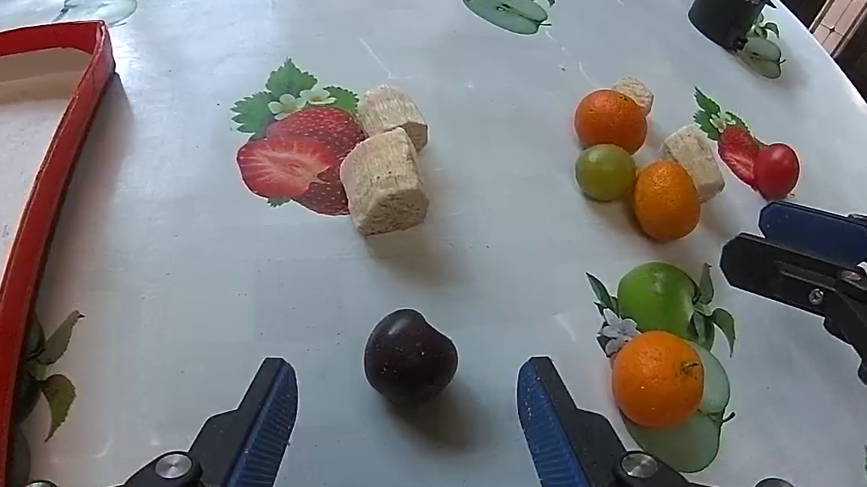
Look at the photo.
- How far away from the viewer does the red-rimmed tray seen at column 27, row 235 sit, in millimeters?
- 133mm
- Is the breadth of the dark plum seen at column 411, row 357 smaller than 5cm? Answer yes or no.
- Yes
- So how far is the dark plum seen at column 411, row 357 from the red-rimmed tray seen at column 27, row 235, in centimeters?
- 13.4cm
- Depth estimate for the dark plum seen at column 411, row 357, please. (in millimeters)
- 140mm
